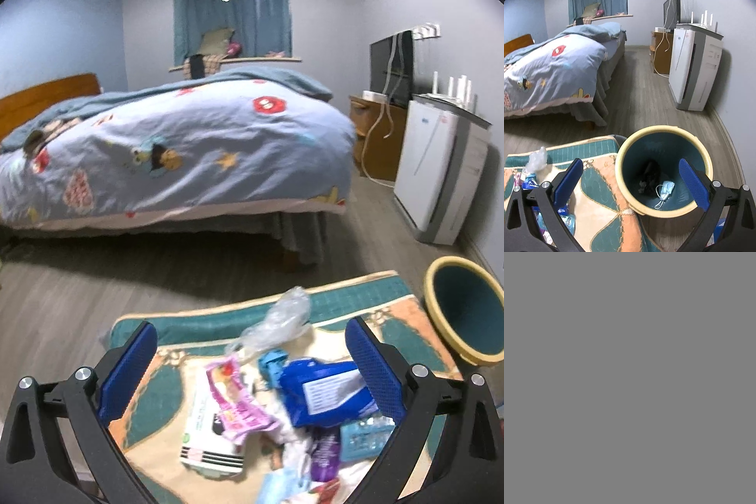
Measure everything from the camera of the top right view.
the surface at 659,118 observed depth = 76.2 cm
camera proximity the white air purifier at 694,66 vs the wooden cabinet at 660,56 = The white air purifier
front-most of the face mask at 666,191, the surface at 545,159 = The surface at 545,159
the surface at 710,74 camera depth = 58.1 cm
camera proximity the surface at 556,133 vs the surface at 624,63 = The surface at 556,133
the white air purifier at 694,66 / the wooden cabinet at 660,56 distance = 65.9 cm
